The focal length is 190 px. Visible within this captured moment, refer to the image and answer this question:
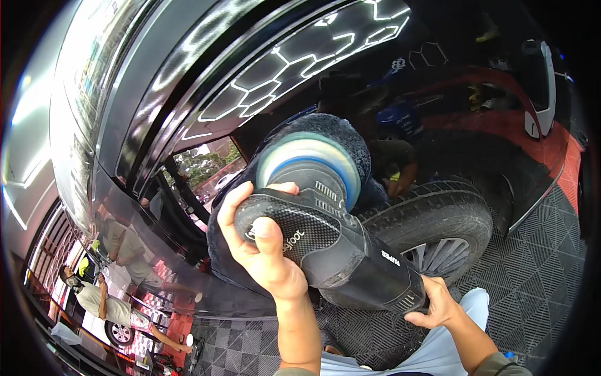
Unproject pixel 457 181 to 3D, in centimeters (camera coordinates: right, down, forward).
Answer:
(42.2, -3.8, 38.6)

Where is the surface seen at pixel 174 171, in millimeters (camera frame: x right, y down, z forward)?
(-855, -165, 1101)

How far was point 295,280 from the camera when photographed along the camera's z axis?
16.1 centimetres

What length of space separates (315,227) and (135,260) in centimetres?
200.0

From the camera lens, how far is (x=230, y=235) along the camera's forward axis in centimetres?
15.9

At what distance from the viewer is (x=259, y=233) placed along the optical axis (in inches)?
5.24

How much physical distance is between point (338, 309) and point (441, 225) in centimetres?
82.2

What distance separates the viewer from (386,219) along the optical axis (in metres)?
0.400

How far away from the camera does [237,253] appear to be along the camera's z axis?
0.165 meters

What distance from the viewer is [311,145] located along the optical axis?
0.733 ft

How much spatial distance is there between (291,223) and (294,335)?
18.3 centimetres

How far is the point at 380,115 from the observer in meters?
0.464

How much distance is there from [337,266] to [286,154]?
14.0 centimetres

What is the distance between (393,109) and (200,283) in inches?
90.82

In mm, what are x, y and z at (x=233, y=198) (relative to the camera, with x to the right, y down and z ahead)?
(-53, 2, 148)

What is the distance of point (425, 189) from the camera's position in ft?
1.271

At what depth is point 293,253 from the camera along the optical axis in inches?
6.61
